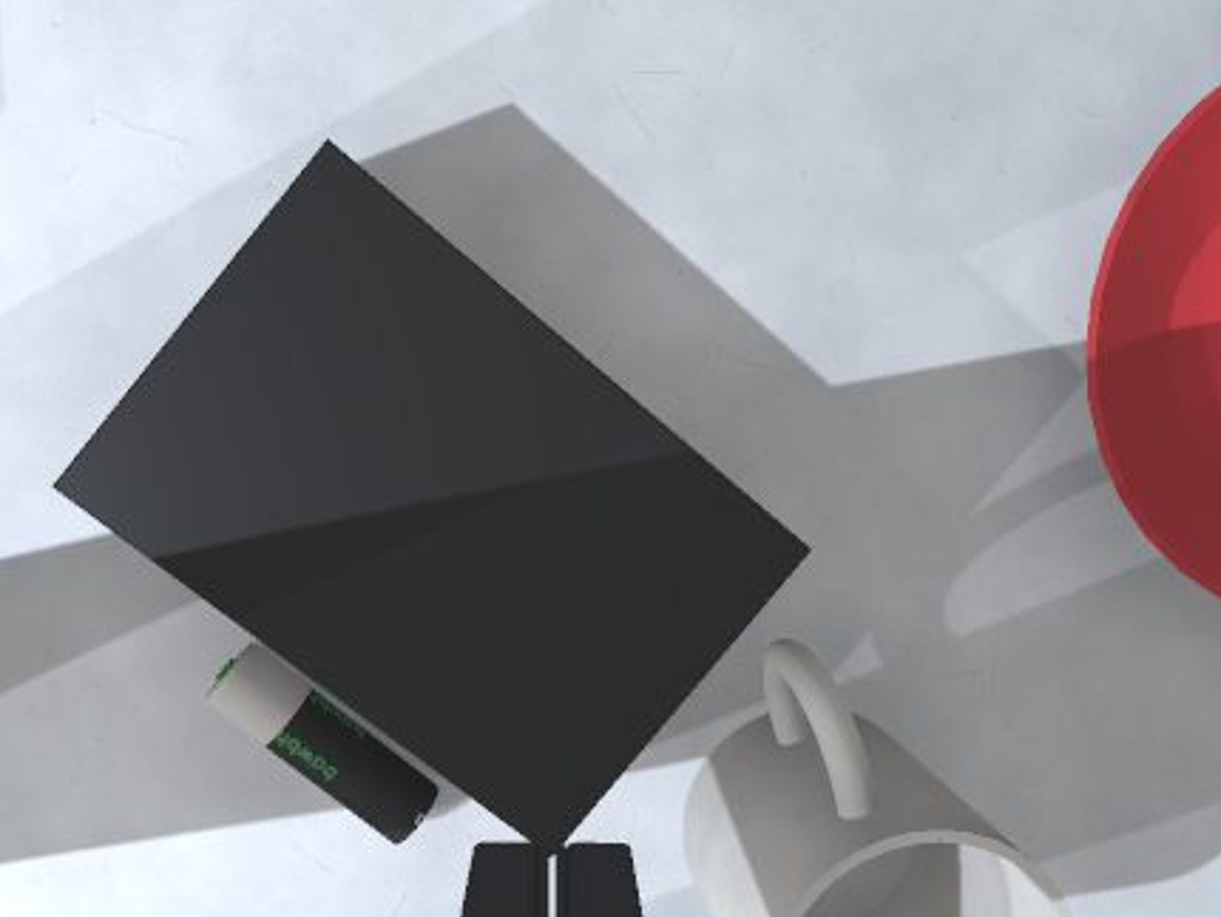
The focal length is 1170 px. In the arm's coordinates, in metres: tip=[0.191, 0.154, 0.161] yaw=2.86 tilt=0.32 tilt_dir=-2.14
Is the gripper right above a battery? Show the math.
Battery: pixel (322, 745)
Going straight down, the gripper lands at: (496, 601)
Gap right in the picture ~ -0.048 m
Gap up in the picture ~ -0.046 m
Picture right, in the arm's axes = (cos(yaw), sin(yaw)) = (cos(2.86), sin(2.86)) = (-0.961, 0.278)
Picture up, in the arm's axes = (-sin(yaw), cos(yaw)) = (-0.278, -0.961)
Move = gap right * picture right + gap up * picture up = -0.048 * (-0.961, 0.278) + (-0.046) * (-0.278, -0.961) = (0.059, 0.031) m
Goal = tip + move = (0.191, 0.154) + (0.059, 0.031) = (0.250, 0.185) m
Length of the move = sqrt(0.059**2 + 0.031**2) = 0.067 m
Lined up (within 0.02 m)? 0.067 >= 0.02, so no
